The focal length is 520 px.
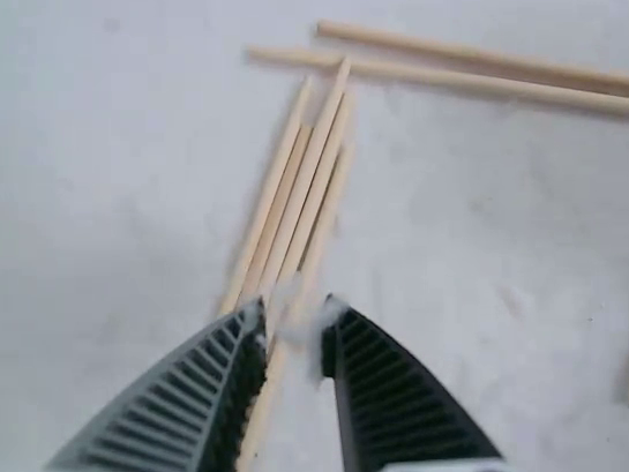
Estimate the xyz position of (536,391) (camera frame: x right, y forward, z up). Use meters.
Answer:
(0.078, 0.189, -0.055)

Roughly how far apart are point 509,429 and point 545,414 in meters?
0.01

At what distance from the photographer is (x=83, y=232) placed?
20.2cm

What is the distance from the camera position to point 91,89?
0.21 metres

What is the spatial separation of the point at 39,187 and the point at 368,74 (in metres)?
0.14

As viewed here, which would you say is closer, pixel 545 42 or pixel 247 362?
pixel 247 362

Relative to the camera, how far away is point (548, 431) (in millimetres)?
188

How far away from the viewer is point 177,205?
0.20 metres

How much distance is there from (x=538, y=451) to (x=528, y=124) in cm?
11.7

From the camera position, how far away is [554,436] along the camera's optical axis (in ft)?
0.62

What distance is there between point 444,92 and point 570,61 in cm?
4.8

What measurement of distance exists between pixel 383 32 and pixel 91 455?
174 mm

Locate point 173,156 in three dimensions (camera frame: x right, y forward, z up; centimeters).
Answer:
(-5.5, 20.2, 3.1)

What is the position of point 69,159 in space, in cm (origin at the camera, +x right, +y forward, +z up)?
(-9.8, 20.5, 3.0)

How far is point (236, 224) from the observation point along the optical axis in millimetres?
199

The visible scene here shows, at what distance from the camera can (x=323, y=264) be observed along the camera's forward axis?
0.20 m

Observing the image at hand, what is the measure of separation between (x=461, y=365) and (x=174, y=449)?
0.431 feet

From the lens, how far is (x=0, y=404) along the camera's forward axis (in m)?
0.20

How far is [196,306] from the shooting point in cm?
19.7
